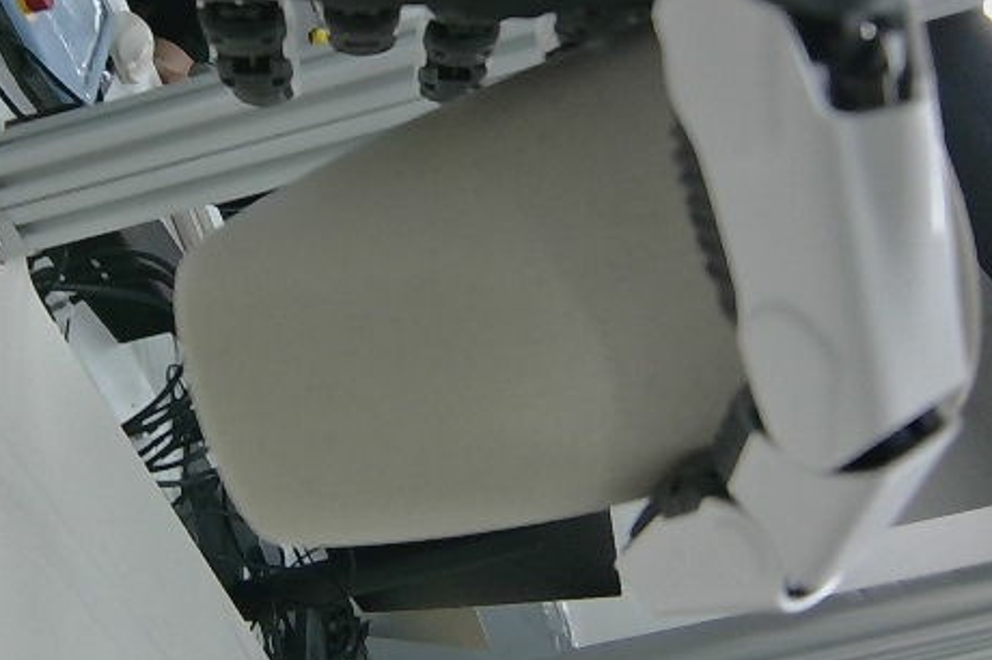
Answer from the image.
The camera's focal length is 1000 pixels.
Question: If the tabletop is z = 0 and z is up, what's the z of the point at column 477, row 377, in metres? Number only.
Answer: 0.261

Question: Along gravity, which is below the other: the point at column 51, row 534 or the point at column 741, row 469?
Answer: point at column 51, row 534

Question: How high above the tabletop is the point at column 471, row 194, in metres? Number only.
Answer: 0.266

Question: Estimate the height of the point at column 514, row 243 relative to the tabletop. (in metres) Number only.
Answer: 0.269

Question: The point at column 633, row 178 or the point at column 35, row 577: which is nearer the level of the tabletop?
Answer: point at column 35, row 577

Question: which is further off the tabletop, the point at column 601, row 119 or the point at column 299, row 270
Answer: point at column 601, row 119

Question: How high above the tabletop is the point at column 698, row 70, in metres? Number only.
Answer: 0.285

